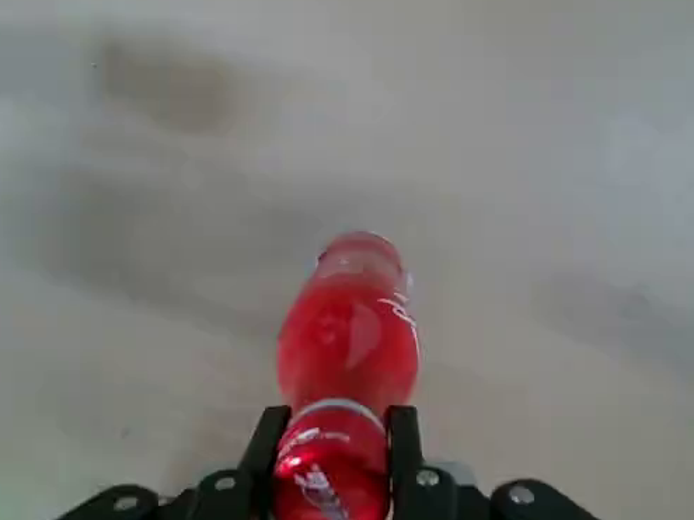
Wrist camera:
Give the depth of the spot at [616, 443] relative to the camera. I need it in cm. Around 47.1 centimeters.
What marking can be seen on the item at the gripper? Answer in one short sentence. It has white lettering on it.
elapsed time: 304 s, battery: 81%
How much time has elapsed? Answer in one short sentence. The elapsed time is 304 s.
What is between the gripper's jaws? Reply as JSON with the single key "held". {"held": "red bottle"}
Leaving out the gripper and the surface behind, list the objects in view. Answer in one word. Bottle
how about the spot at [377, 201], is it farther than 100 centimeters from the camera no
